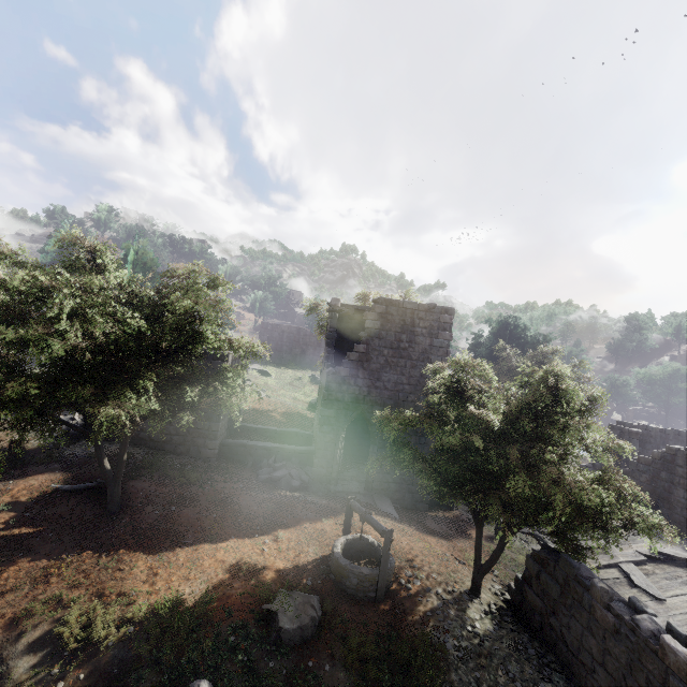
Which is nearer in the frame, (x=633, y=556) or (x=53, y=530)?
(x=53, y=530)

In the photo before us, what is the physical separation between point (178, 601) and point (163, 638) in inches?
32.2

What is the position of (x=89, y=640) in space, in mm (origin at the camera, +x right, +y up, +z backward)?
(-5352, -6258, -7242)

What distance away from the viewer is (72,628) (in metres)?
7.36

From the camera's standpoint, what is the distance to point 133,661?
7.17m

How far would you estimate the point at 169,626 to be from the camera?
782 cm

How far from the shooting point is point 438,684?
7.80 m

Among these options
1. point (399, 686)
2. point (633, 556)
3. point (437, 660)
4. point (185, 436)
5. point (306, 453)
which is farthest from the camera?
point (306, 453)

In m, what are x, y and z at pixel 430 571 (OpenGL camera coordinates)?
(2.87, -7.49, -11.28)

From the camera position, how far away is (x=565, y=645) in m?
8.68

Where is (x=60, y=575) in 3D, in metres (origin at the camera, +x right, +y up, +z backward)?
(-7.13, -5.86, -8.66)

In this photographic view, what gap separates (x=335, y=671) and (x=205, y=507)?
667 cm

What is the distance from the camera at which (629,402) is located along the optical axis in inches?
2645

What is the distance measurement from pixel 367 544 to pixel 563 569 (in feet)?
18.6

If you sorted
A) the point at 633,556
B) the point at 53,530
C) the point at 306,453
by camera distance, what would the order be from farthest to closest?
the point at 306,453
the point at 633,556
the point at 53,530

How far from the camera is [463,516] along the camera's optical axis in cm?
1827

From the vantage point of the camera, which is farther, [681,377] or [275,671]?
[681,377]

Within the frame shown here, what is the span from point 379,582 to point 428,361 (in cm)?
1004

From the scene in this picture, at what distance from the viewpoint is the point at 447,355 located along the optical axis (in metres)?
17.3

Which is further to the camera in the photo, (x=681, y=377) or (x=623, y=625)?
(x=681, y=377)

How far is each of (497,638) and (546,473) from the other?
5.08 metres

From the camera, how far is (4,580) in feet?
27.6

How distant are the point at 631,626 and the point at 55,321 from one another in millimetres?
14134
